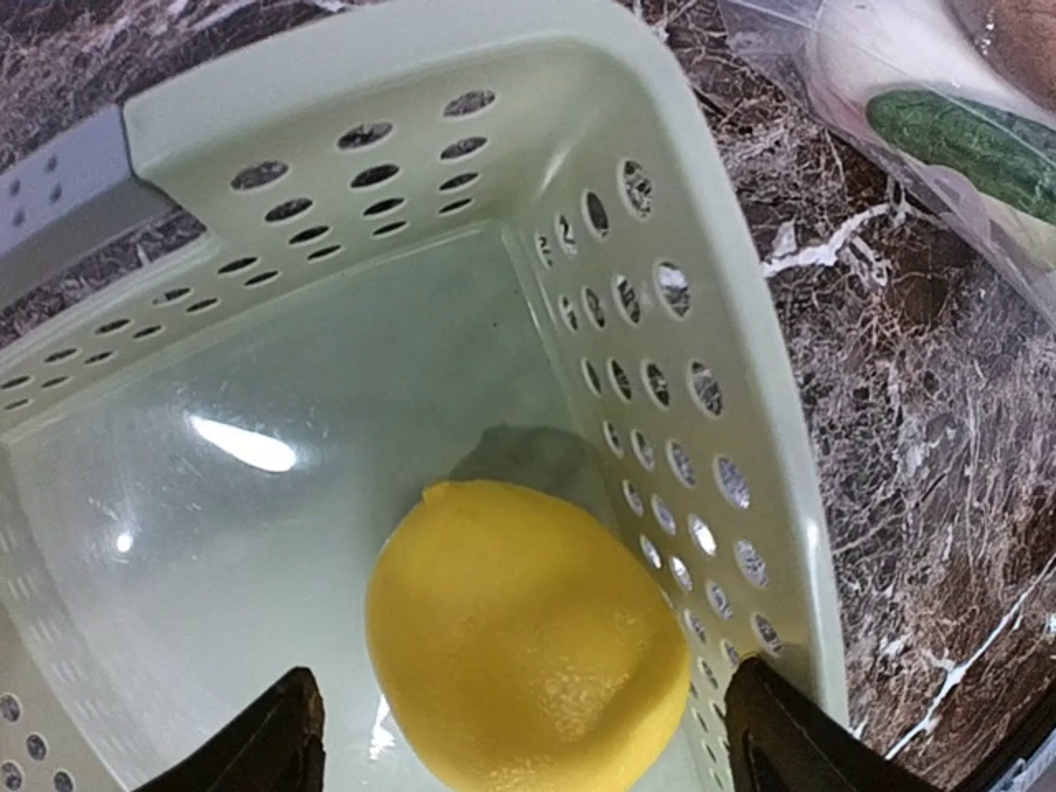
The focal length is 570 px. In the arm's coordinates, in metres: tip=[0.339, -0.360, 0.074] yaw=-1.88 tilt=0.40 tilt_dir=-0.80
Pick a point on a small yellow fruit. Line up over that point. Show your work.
Small yellow fruit: at (530, 652)
Spot straight below the gripper: (527, 698)
Error right in the image ≈ 0.000 m
Error up in the image ≈ 0.009 m
Image right, in the arm's axes = (cos(yaw), sin(yaw)) = (cos(-1.88), sin(-1.88)) = (-0.304, -0.953)
Image up, in the arm's axes = (-sin(yaw), cos(yaw)) = (0.953, -0.304)
Move = error right × image right + error up × image up = 0.000 × (-0.304, -0.953) + 0.009 × (0.953, -0.304) = (0.009, -0.003) m
Goal = tip + move = (0.339, -0.360) + (0.009, -0.003) = (0.348, -0.363) m
Distance to move = √(0.009² + (-0.003)²) = 0.009 m
Lined up to begin with (within 0.02 m)? 0.009 < 0.02, so yes
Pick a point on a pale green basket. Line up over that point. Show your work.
Pale green basket: at (489, 263)
Spot straight below the gripper: (527, 698)
Error right in the image ≈ 0.003 m
Error up in the image ≈ 0.084 m
Image right, in the arm's axes = (cos(yaw), sin(yaw)) = (cos(-1.88), sin(-1.88)) = (-0.304, -0.953)
Image up, in the arm's axes = (-sin(yaw), cos(yaw)) = (0.953, -0.304)
Move = error right × image right + error up × image up = 0.003 × (-0.304, -0.953) + 0.084 × (0.953, -0.304) = (0.079, -0.028) m
Goal = tip + move = (0.339, -0.360) + (0.079, -0.028) = (0.418, -0.388) m
Distance to move = √(0.079² + (-0.028)²) = 0.084 m
Lined up to begin with (within 0.02 m)? 0.084 ≥ 0.02, so no
